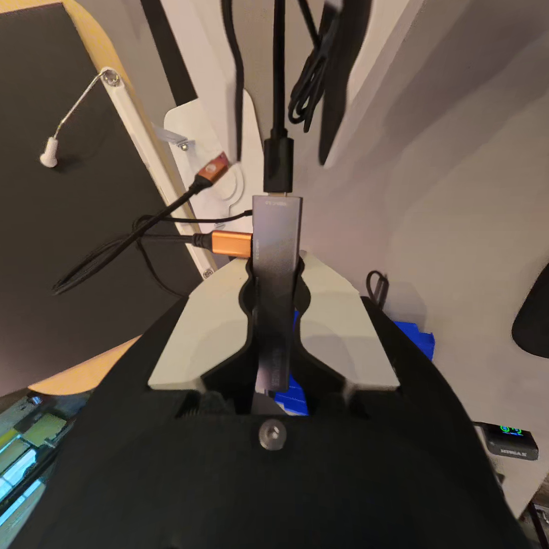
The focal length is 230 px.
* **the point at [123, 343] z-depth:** 27.0cm
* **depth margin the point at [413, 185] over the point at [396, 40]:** 24.2cm
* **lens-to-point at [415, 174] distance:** 29.7cm
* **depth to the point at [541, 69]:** 22.0cm
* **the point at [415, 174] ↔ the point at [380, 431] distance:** 33.6cm
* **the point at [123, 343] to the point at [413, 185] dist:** 41.2cm
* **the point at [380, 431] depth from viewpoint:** 4.9cm
